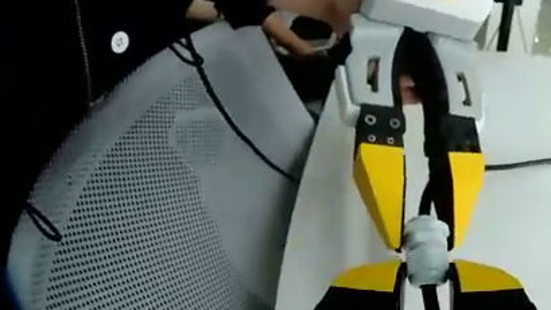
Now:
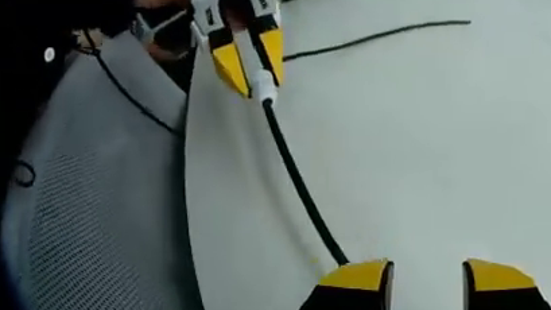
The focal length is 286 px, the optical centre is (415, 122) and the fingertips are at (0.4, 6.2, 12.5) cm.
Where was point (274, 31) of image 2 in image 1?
[473, 154]
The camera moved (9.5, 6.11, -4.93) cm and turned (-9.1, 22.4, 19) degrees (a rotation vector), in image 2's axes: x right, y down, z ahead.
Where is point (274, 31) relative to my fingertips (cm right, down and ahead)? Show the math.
Same point in image 1: (473, 154)
Lens distortion: too large to triangulate
Depth by eye: about 21.9 cm
Right of the camera: about -12.3 cm
Down from the camera: about -7.9 cm
From the fingertips = (right, down, depth) - fingertips = (-12.3, -7.9, 21.9) - (0.4, 6.2, 12.5) = (-12.7, -14.1, 9.4) cm
Between the fingers? no
